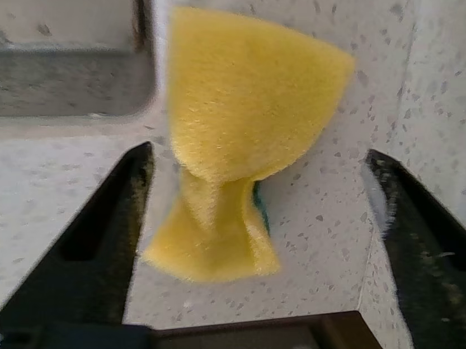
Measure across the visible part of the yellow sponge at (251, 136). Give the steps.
Physical size ≈ 10.6 cm
Edges: (234, 279), (265, 20)
Apparent size = √((265 - 234)² + (279 - 20)²) = 261 px
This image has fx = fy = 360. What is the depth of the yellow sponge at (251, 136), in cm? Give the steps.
Distance from the camera = focal length · physical size / apparent size = 360 · 10.6 / 261 = 14.6 cm
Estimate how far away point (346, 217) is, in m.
0.183
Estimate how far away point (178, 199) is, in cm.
14.5
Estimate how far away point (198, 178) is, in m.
0.139
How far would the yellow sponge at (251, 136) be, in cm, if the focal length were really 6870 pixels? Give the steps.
Distance from the camera = focal length · physical size / apparent size = 6870 · 10.6 / 261 = 279.0 cm
